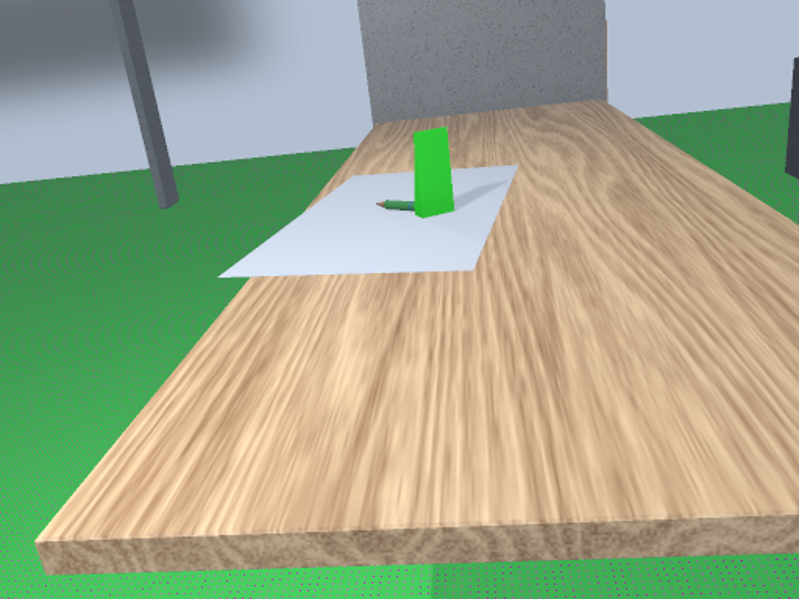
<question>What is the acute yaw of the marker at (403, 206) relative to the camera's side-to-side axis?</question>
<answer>37°</answer>
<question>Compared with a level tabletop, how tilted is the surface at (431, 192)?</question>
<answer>90°</answer>
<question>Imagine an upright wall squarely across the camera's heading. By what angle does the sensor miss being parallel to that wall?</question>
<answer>21°</answer>
